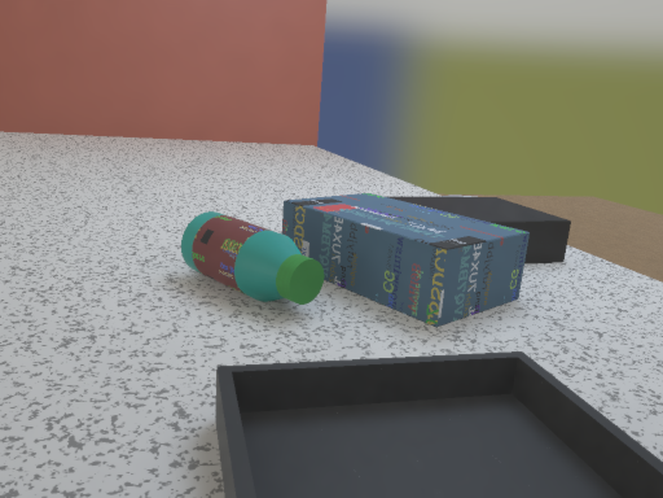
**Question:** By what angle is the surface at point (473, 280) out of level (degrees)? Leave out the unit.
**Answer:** 90

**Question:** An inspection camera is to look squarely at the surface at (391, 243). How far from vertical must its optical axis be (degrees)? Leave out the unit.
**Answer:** 90

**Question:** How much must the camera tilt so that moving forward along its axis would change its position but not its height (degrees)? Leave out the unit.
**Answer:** 15

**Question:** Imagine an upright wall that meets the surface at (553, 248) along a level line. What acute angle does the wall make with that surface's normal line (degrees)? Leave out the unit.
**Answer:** 90

